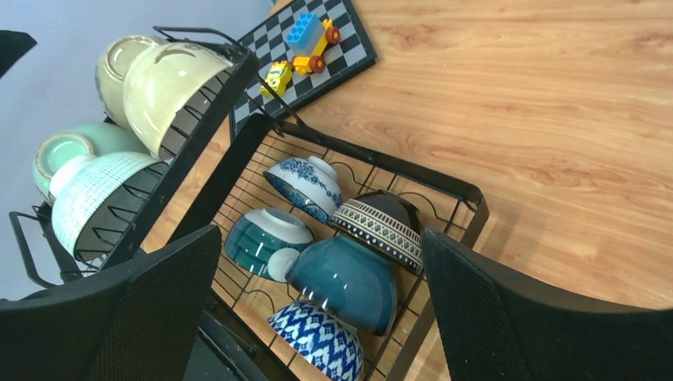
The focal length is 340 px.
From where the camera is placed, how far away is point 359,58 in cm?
58.0

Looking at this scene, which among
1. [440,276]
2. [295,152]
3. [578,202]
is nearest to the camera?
[440,276]

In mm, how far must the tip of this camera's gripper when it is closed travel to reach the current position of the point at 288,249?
254

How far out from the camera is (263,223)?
403 millimetres

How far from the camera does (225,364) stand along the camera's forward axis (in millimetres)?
484

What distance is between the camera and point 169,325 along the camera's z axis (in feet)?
0.339

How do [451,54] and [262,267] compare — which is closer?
[262,267]

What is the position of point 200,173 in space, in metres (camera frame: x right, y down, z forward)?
(-0.275, -0.031, 0.704)

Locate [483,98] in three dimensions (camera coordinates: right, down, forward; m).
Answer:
(0.202, -0.122, 0.457)

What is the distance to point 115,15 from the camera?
659 mm

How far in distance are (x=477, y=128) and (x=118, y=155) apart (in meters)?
0.406

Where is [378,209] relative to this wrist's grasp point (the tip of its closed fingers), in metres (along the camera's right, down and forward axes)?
(0.050, 0.001, 0.191)

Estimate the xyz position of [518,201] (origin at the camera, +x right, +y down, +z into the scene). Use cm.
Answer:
(20.8, 1.4, 38.2)

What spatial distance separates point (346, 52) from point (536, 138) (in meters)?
0.348

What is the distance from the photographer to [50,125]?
0.637m

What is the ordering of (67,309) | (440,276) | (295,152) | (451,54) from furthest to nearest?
(295,152) > (451,54) > (440,276) > (67,309)

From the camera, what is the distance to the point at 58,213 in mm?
279

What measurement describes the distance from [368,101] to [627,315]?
53.7 cm

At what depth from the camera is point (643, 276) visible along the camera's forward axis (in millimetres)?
304

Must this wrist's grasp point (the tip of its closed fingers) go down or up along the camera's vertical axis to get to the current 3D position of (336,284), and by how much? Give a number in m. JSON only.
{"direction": "down", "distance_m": 0.069}

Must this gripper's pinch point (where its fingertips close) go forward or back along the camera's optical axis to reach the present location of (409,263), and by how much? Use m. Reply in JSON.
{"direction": "forward", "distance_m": 0.178}

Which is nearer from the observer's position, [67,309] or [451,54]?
[67,309]

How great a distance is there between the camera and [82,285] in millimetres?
82

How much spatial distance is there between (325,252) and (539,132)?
289 millimetres

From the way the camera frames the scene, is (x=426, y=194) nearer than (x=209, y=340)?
Yes

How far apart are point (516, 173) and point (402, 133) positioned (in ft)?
0.538

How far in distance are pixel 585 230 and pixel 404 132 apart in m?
0.251
